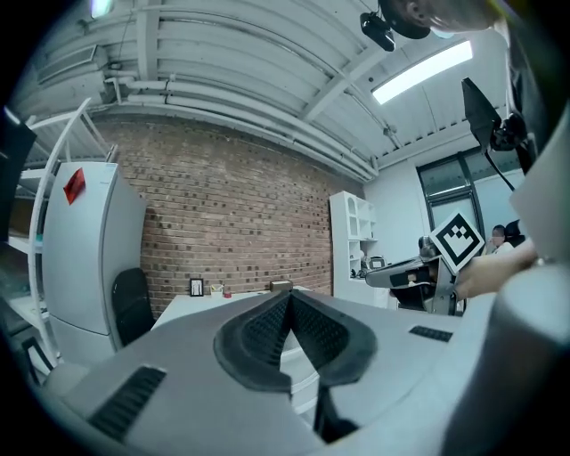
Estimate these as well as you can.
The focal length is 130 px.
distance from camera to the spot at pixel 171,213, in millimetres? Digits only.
922
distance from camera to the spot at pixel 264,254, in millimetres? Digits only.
1307
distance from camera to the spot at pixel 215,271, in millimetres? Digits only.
1046
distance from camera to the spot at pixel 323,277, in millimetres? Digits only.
1659
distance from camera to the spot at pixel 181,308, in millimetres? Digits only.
655
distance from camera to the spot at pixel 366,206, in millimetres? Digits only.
1967
